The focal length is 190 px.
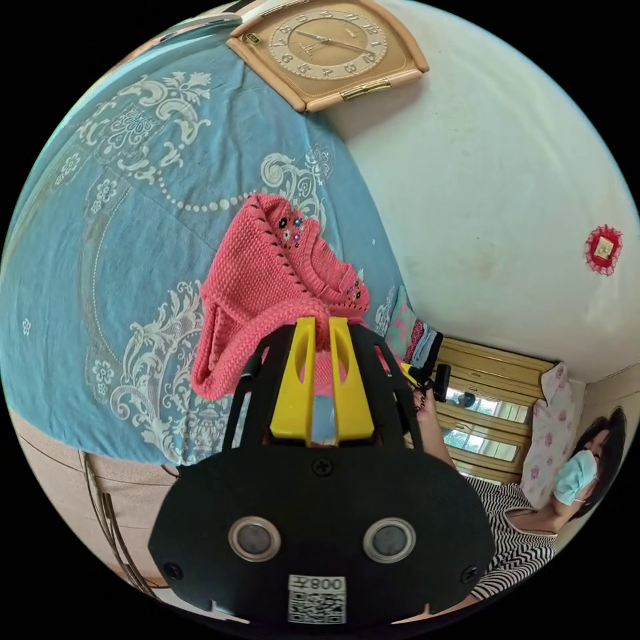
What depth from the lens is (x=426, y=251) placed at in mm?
775

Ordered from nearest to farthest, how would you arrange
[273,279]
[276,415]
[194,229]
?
[276,415], [194,229], [273,279]

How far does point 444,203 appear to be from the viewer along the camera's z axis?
1.628 ft

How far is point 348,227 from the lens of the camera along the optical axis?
0.529 metres

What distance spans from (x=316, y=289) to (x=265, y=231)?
191mm

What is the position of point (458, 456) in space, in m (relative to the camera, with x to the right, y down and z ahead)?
(1.278, 1.229, 1.192)

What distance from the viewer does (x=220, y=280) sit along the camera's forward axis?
25.6 centimetres

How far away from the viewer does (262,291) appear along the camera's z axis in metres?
0.325

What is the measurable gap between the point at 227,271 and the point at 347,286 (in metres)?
0.364

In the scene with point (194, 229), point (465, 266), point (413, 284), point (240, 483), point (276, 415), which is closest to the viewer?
point (240, 483)

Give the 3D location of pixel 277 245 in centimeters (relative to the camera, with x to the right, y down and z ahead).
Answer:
(-8.2, -14.5, 32.1)

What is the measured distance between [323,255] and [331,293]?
0.338 ft

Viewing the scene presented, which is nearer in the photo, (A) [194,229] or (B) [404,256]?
(A) [194,229]

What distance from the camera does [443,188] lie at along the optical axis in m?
0.443

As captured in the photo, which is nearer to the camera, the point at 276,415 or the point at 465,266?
the point at 276,415

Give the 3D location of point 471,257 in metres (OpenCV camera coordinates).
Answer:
(0.689, -0.308, 0.664)

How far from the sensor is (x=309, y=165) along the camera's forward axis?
0.359 metres

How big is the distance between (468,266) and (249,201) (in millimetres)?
961

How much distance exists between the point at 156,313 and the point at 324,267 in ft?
1.252

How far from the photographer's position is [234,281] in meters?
0.273

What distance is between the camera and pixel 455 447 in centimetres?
125.5

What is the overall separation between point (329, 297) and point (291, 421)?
44.0 centimetres

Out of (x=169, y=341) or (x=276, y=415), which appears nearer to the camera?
(x=276, y=415)
